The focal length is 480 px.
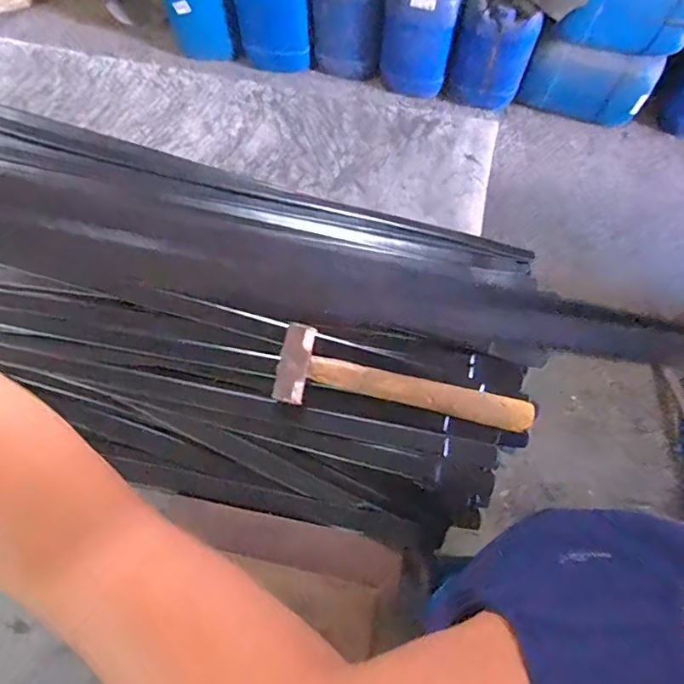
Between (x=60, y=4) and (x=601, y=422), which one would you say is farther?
(x=60, y=4)

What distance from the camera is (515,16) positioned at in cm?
152.2

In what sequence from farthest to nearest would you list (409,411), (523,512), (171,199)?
(523,512), (171,199), (409,411)

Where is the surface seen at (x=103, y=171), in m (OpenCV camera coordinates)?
(-0.396, -0.283, 0.794)

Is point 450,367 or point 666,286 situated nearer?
point 450,367

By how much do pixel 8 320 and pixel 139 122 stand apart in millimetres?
408

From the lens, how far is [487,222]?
1.694 meters

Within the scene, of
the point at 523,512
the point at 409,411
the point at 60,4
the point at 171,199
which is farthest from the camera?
the point at 60,4

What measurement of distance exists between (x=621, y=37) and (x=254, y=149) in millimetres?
1387

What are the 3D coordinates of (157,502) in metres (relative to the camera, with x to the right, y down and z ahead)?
(-0.236, 0.205, 0.613)

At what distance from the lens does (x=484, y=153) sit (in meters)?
0.812

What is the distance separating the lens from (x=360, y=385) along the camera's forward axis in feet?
2.021

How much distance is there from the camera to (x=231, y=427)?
62.7cm

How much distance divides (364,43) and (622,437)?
1546 millimetres

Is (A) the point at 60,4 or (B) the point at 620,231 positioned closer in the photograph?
(B) the point at 620,231

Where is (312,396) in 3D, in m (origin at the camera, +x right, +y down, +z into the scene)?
(-0.038, 0.072, 0.626)

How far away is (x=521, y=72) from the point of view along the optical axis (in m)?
1.665

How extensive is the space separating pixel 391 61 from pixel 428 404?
1.573 meters

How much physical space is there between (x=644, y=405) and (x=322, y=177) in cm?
120.7

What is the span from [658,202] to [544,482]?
3.182 feet

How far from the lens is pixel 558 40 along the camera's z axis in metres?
1.576

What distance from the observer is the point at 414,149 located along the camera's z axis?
31.80 inches

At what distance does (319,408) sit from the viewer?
62.3cm
